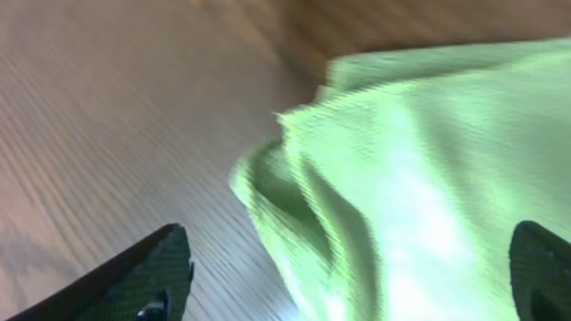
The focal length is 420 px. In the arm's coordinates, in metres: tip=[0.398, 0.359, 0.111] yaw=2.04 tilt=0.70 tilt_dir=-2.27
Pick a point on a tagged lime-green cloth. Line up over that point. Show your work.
Tagged lime-green cloth: pixel (392, 170)
Spot straight below the gripper: (408, 226)
Error right in the image ≈ -0.005 m
Error up in the image ≈ 0.023 m
Image right, in the arm's axes = (cos(yaw), sin(yaw)) = (cos(2.04), sin(2.04)) = (-0.452, 0.892)
Image up, in the arm's axes = (-sin(yaw), cos(yaw)) = (-0.892, -0.452)
Move = error right · image right + error up · image up = -0.005 · (-0.452, 0.892) + 0.023 · (-0.892, -0.452) = (-0.018, -0.015) m
Goal = tip + move = (0.398, 0.359) + (-0.018, -0.015) = (0.380, 0.344) m
Distance to move = √((-0.018)² + (-0.015)²) = 0.023 m
Already lined up (within 0.02 m)? 0.023 ≥ 0.02, so no
